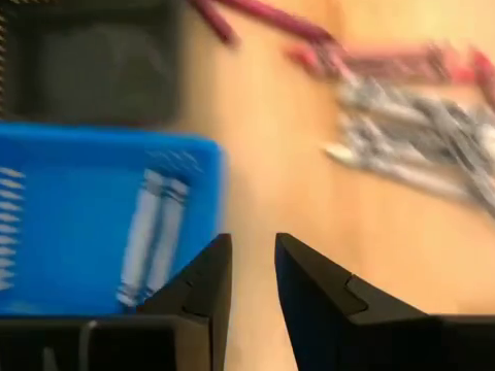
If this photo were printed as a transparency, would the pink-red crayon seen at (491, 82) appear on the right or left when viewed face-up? Right.
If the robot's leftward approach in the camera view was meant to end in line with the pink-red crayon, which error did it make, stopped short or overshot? Overshot.
